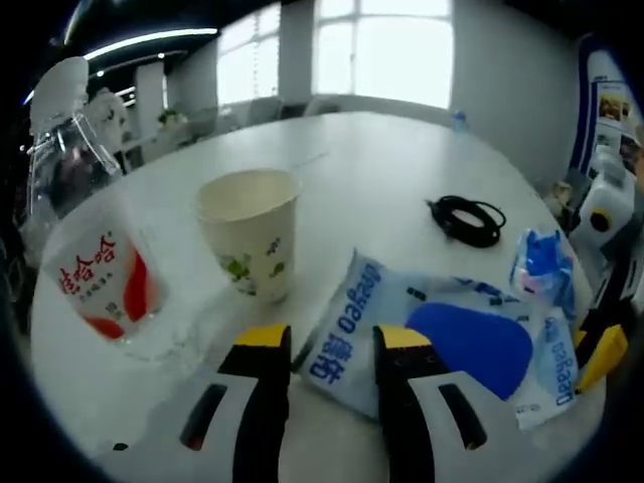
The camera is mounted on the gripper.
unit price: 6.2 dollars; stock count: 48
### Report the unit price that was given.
The unit price is 6.2 dollars.

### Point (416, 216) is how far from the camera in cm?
24.5 centimetres

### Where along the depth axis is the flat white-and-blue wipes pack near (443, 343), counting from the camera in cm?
10.7 centimetres

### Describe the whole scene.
A gripper with yellow-tipped fingers reaches over a white table in a bright room with large windows. On the table are a clear bottle with a red and white label, a paper cup, a coiled black cable and a white and blue packet. A small crumpled blue and white wrapper lies near the packet.

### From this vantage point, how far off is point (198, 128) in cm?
206.7 centimetres

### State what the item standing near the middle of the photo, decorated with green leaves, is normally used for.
It is normally used for holding a drink.

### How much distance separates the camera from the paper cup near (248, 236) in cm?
10.1 centimetres

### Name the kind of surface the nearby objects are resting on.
They are resting on a white table.

